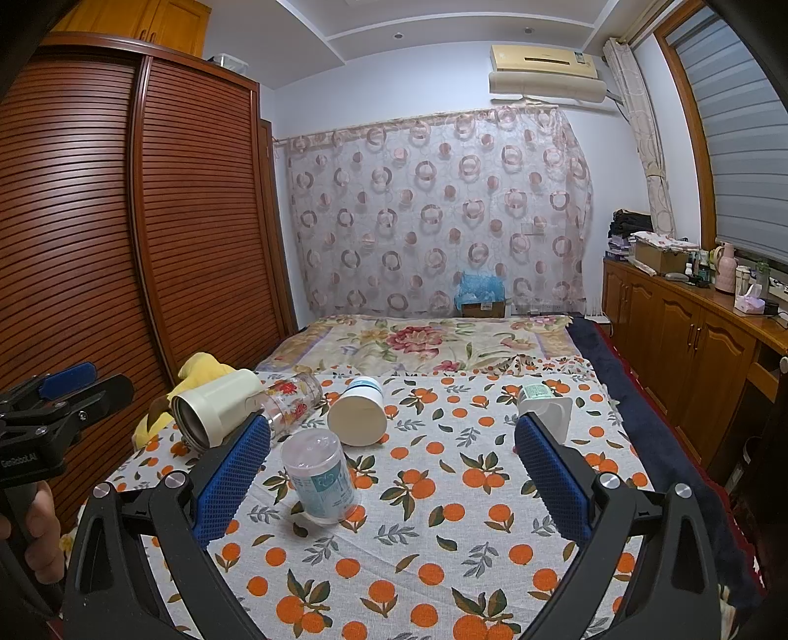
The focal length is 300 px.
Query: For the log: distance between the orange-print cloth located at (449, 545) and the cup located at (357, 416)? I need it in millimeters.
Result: Approximately 182 millimetres.
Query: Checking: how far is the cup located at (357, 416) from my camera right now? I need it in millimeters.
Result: Estimated at 343 millimetres.
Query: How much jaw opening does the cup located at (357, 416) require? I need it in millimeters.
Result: Roughly 65 millimetres.
